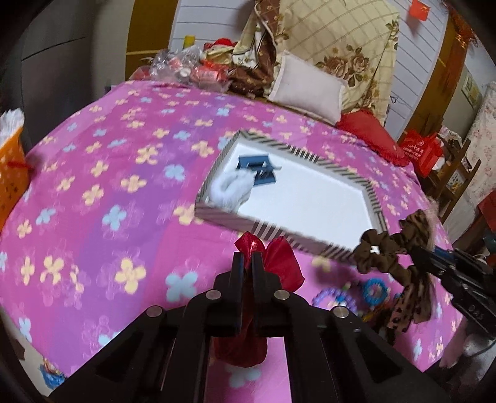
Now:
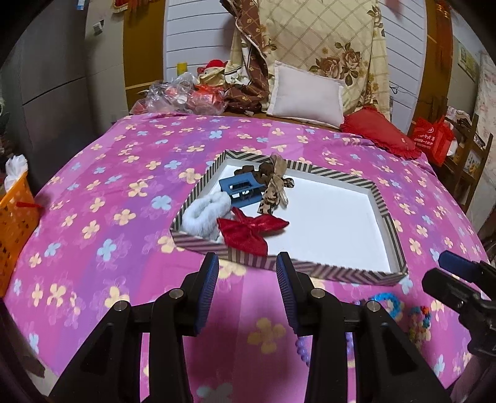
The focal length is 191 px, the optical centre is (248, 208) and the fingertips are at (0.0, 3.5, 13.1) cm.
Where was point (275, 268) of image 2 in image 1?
[293, 245]
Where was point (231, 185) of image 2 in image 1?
[247, 163]
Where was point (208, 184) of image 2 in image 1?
[224, 159]
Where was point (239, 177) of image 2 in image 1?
[257, 158]
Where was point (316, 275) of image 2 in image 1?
[325, 254]
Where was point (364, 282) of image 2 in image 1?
[361, 266]
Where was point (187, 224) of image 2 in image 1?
[215, 197]
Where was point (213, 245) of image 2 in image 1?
[240, 219]
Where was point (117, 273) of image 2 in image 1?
[128, 244]
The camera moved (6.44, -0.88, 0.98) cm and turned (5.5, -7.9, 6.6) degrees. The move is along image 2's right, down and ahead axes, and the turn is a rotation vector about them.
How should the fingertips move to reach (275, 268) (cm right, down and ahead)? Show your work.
Same point in image 1: (293, 245)
Lens distortion: small
With the camera's turn undone = (293, 245) rotated by (-5.5, 7.9, -6.6) degrees = (329, 259)
Parallax in x = 329 - 275 = 54 px
Pixels from centre = 329 - 248 = 81 px
Depth = (focal length × move right - pixels from centre × move ahead) / parallax = (191 × 6.44 - 81 × 0.98) / 54 = (1230.04 - 79.38) / 54 = 1150.66 / 54 = 21.3 cm
Right of the camera ≈ 3.1 cm
Down from the camera ≈ 7.0 cm
Offset = (right, down, depth) - fingertips = (3.1, 7.0, 21.3) - (0.0, 3.5, 13.1) = (3.1, 3.5, 8.2) cm
Between the fingers? no
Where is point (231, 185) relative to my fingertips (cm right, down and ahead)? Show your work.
Same point in image 1: (247, 163)
Lens distortion: small
With the camera's turn undone = (247, 163) rotated by (-5.5, 7.9, -6.6) degrees = (269, 181)
Parallax in x = 269 - 231 = 38 px
Pixels from centre = 269 - 248 = 21 px
Depth = (focal length × move right - pixels from centre × move ahead) / parallax = (191 × 6.44 - 21 × 0.98) / 38 = (1230.04 - 20.58) / 38 = 1209.46 / 38 = 31.8 cm
Right of the camera = (x - centre x) × depth / focal length = (231 - 248) × 31.8 / 191 = -2.8 cm
Down from the camera = (y - centre y) × depth / focal length = (185 - 208) × 31.8 / 191 = -3.8 cm
Offset = (right, down, depth) - fingertips = (-2.8, -3.8, 31.8) - (0.0, 3.5, 13.1) = (-2.8, -7.3, 18.7) cm
Between the fingers? no
